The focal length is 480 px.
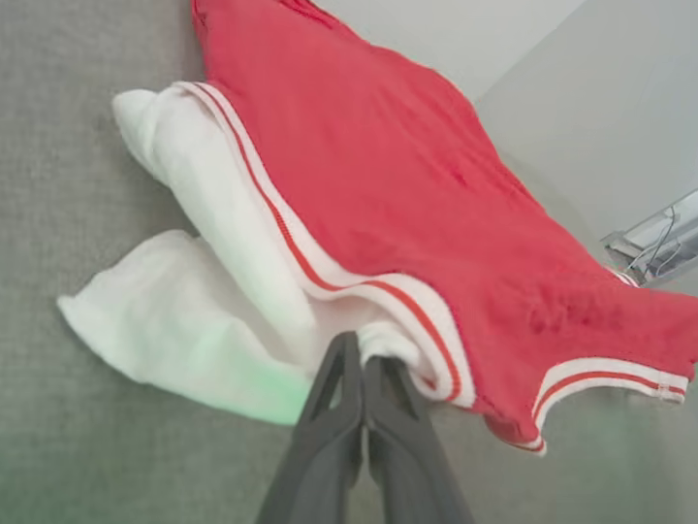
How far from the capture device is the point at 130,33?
23.5 centimetres

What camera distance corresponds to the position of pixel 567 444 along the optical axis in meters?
0.294

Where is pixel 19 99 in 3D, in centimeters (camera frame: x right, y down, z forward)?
(-12.3, -6.1, 17.8)

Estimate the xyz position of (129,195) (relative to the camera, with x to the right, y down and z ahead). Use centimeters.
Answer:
(-8.4, -2.5, 18.5)

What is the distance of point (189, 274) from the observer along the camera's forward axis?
0.165 m

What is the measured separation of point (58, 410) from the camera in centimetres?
13.6

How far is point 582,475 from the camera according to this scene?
0.948 feet

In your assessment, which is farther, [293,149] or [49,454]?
[293,149]

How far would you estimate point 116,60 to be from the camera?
21.8 centimetres

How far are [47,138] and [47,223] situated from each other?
38 millimetres

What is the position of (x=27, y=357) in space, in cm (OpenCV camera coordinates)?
(-9.3, 2.8, 13.8)

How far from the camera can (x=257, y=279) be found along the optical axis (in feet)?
0.495

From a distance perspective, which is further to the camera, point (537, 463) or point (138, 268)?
point (537, 463)

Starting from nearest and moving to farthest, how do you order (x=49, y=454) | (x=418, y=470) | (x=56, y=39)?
(x=418, y=470), (x=49, y=454), (x=56, y=39)

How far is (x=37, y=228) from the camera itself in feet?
0.517

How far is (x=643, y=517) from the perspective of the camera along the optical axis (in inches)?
12.14

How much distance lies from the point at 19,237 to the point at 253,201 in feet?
0.243

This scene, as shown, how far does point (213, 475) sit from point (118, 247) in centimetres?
8.5

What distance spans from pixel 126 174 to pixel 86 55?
0.218ft

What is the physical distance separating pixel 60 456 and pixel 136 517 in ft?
0.090

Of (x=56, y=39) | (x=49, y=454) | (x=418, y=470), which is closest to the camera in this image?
(x=418, y=470)

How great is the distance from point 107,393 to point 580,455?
11.12 inches
